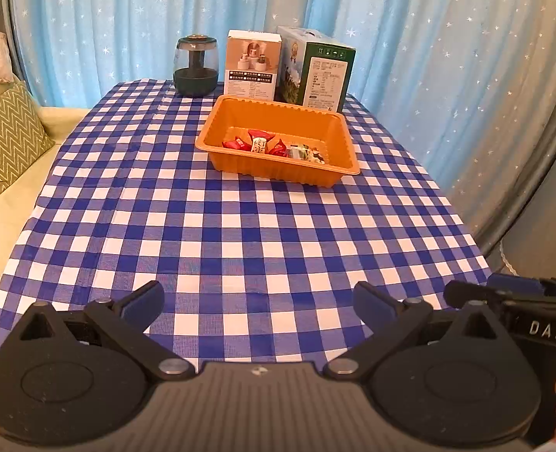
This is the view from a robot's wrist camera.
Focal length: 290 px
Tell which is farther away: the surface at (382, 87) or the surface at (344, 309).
The surface at (382, 87)
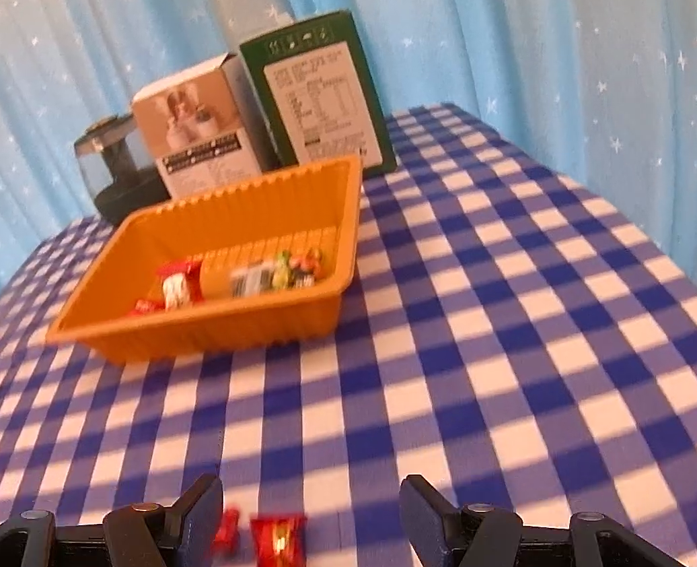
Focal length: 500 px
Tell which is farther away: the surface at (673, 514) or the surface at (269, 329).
The surface at (269, 329)
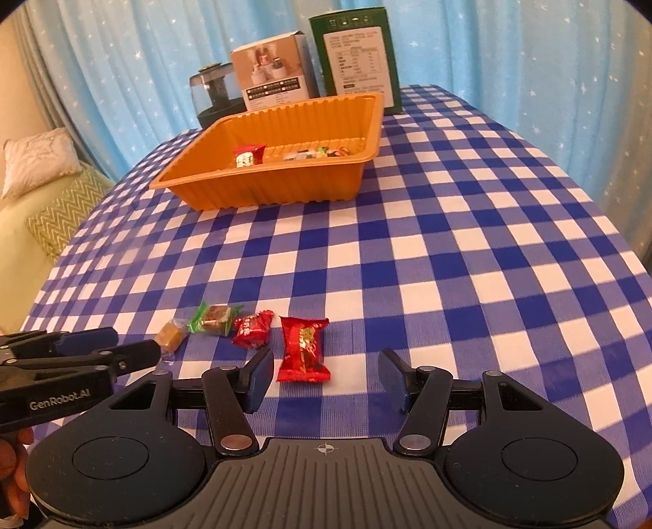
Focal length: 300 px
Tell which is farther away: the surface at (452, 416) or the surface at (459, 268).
The surface at (459, 268)
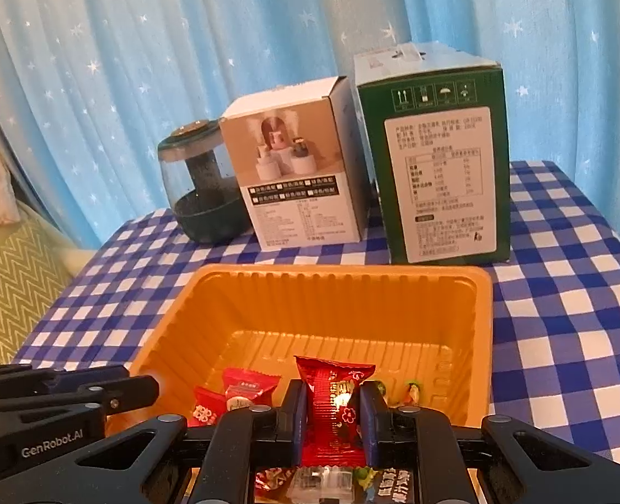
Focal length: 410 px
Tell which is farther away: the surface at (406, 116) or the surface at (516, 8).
The surface at (516, 8)
